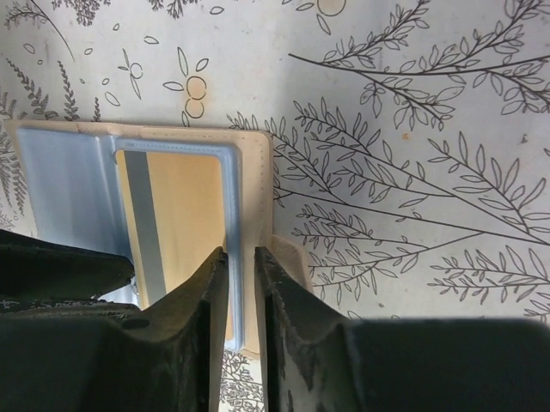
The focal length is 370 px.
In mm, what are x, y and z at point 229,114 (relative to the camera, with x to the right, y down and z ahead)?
(-17, -35, 141)

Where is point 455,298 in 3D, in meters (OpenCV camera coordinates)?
(0.059, 0.030, 0.127)

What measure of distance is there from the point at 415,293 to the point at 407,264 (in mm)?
11

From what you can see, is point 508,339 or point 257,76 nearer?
point 508,339

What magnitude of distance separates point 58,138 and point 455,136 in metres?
0.176

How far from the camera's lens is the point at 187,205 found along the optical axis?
0.158 m

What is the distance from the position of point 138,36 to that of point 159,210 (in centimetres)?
7.4

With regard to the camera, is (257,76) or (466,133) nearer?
(466,133)

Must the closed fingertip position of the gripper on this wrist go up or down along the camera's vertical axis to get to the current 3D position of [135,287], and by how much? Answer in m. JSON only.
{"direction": "down", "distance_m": 0.023}

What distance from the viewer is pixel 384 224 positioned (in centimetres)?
12.9

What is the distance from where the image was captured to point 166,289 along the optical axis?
0.589 feet

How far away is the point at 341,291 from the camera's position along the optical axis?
145mm

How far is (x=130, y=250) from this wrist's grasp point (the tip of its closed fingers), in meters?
0.071

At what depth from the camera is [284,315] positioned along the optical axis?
0.263 ft

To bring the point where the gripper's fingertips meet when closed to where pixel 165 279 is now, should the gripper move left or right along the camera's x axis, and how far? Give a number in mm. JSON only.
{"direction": "left", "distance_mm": 40}

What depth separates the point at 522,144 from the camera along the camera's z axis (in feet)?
0.348

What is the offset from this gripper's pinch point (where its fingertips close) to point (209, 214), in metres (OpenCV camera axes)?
(-0.014, -0.017, 0.006)

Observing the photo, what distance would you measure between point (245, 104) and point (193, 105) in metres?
0.024

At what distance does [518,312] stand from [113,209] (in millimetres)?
170

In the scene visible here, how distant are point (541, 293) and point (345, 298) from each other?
6.0cm

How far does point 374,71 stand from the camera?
0.115 metres

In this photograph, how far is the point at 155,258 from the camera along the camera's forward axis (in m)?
0.176

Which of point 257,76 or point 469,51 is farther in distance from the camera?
point 257,76

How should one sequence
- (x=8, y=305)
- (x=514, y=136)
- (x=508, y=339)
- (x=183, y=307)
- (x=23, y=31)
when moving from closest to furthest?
(x=508, y=339)
(x=183, y=307)
(x=514, y=136)
(x=8, y=305)
(x=23, y=31)

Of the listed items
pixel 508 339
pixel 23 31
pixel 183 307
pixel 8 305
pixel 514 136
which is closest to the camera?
pixel 508 339

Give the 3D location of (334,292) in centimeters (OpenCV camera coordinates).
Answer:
(2.3, 3.4, 14.6)

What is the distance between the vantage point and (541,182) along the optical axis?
107 millimetres
